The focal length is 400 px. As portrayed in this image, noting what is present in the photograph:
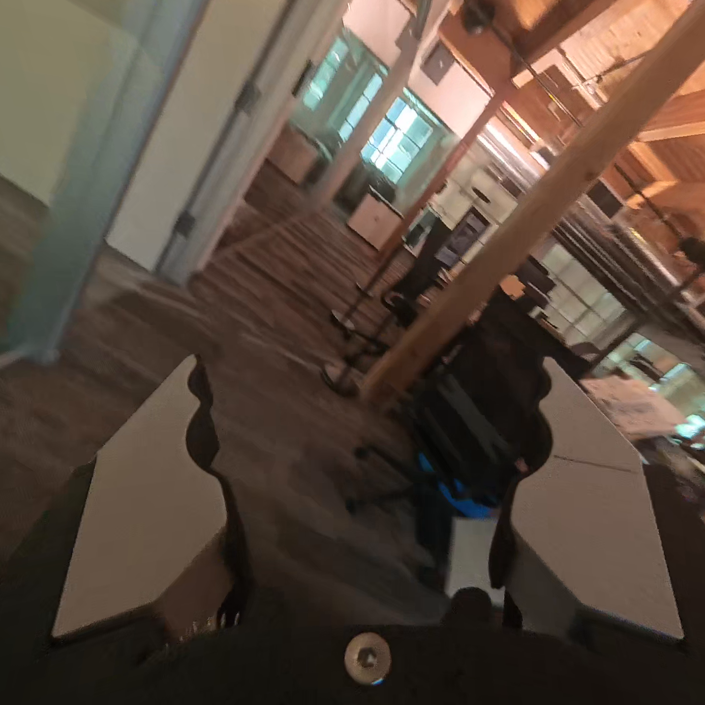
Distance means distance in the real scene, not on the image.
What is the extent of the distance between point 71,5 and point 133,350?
1.324 metres

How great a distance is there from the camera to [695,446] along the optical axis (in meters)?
4.117

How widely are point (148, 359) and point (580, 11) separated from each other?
540.0 cm

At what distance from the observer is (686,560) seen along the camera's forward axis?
6.0 cm

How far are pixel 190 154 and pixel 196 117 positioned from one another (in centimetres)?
14.9

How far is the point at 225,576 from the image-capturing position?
0.069 meters

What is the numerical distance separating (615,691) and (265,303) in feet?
9.028

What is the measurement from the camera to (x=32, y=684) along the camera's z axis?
0.050m

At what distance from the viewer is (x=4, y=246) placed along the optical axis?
5.268ft

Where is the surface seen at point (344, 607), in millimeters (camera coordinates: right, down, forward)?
(-25, 846, 1228)

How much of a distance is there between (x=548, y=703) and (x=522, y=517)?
3.0cm

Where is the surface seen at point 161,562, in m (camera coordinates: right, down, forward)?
(-0.032, 0.035, 0.064)

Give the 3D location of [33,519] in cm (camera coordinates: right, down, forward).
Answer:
(-74.2, 40.0, 93.1)

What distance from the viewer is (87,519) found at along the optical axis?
0.239 feet

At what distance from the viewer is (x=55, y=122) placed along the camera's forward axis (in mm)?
1843

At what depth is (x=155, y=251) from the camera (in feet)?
6.747

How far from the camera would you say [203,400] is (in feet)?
0.354
